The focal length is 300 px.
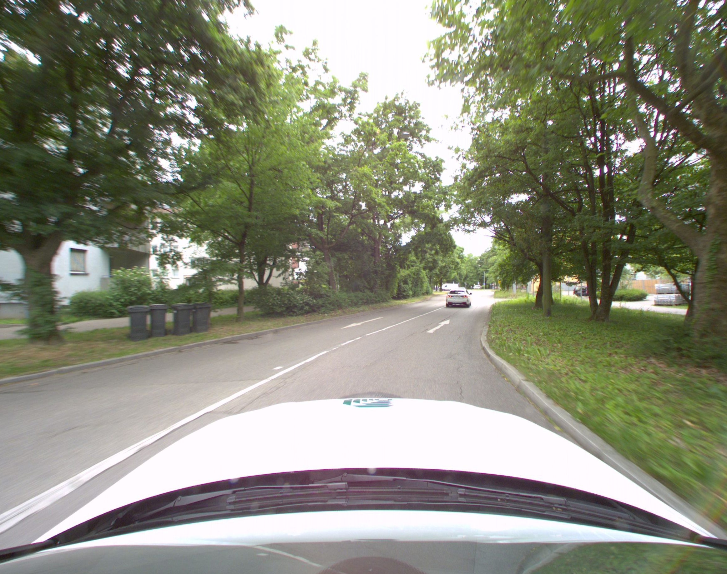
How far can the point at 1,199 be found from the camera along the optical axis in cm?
539

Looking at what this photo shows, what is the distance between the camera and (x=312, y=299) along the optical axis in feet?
49.7

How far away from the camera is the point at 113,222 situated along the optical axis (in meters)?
7.41

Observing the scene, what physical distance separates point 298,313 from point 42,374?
31.0 ft

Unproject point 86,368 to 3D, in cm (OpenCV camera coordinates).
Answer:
(-545, 159, 600)

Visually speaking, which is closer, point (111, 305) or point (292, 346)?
point (292, 346)

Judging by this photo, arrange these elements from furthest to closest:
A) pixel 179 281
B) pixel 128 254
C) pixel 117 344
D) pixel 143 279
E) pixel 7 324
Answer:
pixel 179 281 → pixel 128 254 → pixel 143 279 → pixel 7 324 → pixel 117 344

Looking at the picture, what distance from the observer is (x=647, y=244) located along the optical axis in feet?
25.9

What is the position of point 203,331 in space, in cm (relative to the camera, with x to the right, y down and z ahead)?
(-496, 137, 944)

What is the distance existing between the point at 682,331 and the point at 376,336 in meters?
6.84

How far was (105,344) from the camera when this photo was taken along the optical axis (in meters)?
7.30

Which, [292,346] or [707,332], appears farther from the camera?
[292,346]

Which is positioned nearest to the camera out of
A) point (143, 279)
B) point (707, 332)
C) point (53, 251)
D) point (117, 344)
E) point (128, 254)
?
point (707, 332)

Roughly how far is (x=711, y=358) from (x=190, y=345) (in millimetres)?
10645

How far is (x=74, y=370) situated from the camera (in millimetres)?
5896

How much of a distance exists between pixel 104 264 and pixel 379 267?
59.7 ft

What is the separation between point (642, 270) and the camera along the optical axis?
14629 millimetres

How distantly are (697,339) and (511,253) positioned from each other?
1678 centimetres

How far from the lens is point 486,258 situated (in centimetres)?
5714

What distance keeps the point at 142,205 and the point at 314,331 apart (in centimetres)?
634

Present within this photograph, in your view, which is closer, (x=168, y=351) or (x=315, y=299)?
(x=168, y=351)

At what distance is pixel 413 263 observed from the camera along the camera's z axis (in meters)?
35.5

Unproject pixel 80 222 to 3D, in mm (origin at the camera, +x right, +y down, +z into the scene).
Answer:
(-5928, -1333, 6343)
